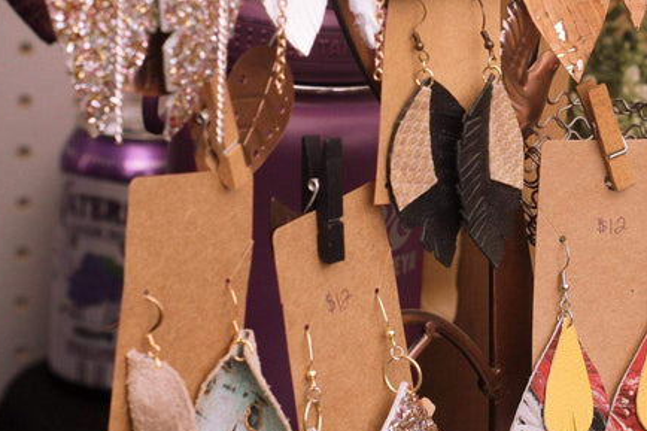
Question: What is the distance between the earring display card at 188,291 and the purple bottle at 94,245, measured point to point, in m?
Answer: Roughly 0.384m in a straight line.

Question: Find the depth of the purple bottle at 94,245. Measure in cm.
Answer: 83.2cm, roughly.

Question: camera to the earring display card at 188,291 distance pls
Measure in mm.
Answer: Estimated at 466mm.

